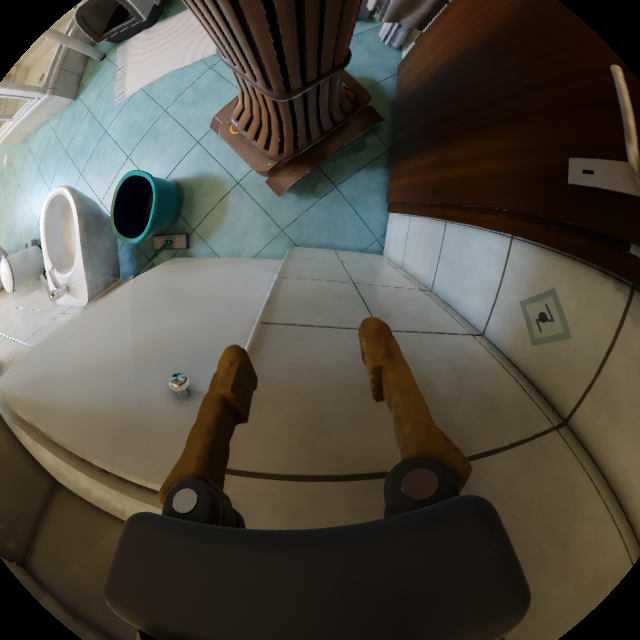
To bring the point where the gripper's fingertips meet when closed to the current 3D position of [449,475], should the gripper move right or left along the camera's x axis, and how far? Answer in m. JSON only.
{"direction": "right", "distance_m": 0.040}

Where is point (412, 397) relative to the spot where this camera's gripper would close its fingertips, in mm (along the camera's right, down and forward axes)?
(40, 7, -59)

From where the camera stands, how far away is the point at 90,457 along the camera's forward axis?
0.149 m

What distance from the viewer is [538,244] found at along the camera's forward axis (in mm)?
258

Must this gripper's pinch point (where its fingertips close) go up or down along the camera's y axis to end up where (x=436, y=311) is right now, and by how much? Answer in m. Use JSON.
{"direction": "up", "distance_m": 0.039}

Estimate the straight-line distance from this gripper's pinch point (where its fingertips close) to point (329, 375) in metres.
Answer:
0.148

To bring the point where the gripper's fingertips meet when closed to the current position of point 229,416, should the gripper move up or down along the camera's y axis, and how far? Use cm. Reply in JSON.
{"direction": "down", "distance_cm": 2.4}

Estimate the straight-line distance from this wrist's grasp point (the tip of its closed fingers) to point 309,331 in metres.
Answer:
0.229

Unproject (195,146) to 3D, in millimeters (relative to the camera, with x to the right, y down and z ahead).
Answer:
(-565, -787, 786)

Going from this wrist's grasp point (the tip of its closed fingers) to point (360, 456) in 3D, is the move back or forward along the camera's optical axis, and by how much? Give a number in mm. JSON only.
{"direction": "forward", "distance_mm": 44}

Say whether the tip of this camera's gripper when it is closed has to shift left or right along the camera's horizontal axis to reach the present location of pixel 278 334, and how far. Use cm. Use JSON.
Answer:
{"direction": "left", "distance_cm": 5.2}

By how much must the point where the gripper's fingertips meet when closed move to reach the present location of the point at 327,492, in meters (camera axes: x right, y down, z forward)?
(0.014, 0.108, 0.012)

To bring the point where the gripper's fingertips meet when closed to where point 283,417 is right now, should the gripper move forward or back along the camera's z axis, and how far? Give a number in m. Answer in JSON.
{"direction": "forward", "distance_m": 0.076}

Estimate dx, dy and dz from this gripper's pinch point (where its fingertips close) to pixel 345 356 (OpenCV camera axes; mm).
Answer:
(42, 28, 178)

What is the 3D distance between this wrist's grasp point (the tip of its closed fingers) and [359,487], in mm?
116

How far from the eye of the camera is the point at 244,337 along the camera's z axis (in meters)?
0.421

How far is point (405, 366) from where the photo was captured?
9.1 cm

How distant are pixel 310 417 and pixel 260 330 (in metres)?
0.176

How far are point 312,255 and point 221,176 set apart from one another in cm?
56.5

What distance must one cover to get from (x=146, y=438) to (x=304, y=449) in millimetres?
188
